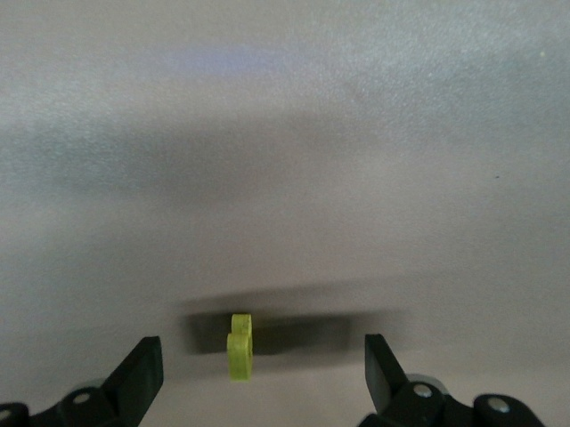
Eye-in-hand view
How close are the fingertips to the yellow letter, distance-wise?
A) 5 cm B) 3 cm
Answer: B)
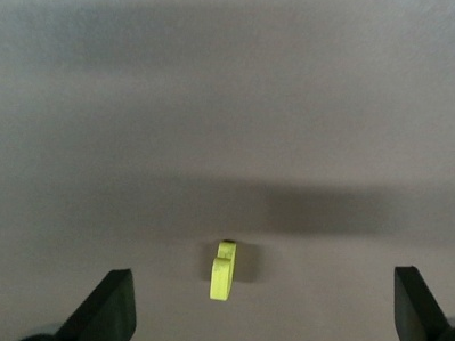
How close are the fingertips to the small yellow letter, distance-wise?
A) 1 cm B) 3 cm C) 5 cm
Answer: C)
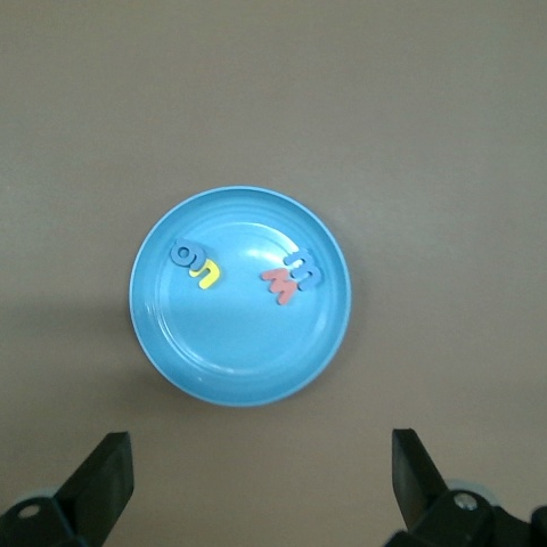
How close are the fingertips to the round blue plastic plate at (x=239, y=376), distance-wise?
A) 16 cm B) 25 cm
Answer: B)
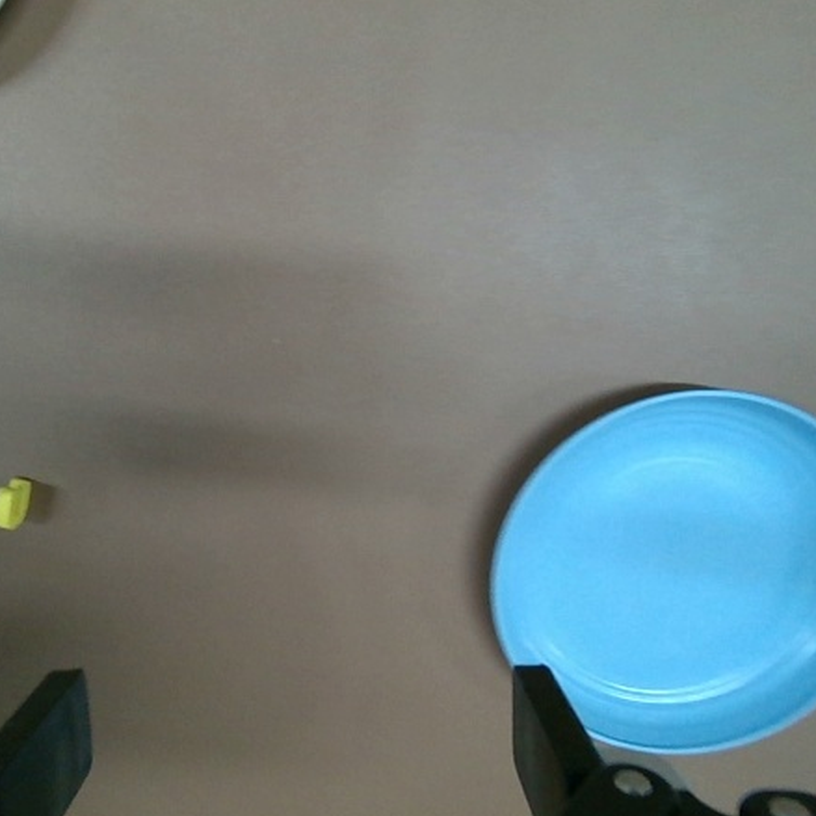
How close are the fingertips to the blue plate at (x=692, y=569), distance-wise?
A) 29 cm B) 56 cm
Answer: A)
